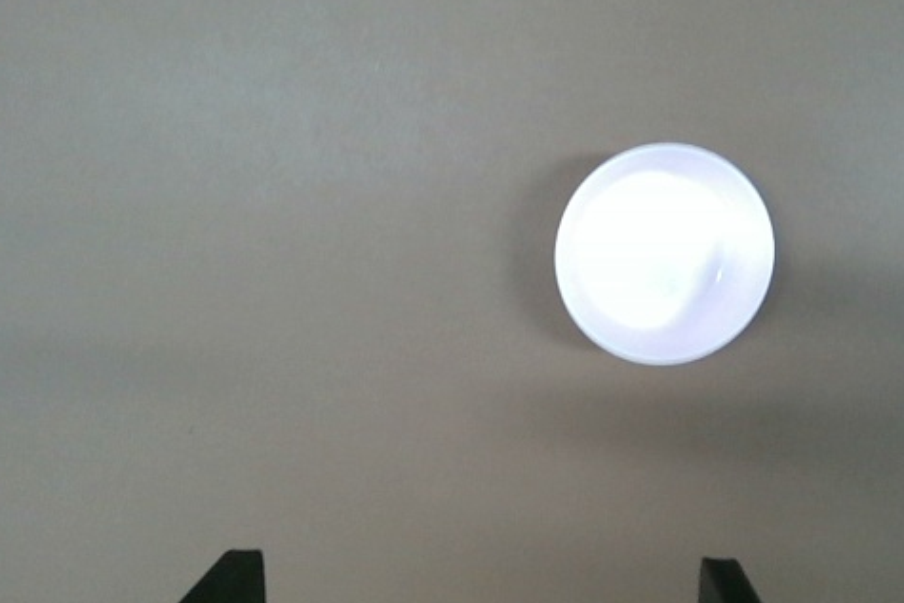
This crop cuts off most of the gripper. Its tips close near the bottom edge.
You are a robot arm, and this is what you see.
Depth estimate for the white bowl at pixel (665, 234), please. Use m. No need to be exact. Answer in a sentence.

Measured from the camera, the white bowl is 0.43 metres away.

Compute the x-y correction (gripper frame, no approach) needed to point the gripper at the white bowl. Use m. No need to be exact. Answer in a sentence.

To point right at the white bowl, I need to shift 0.09 metres right and 0.09 metres up.

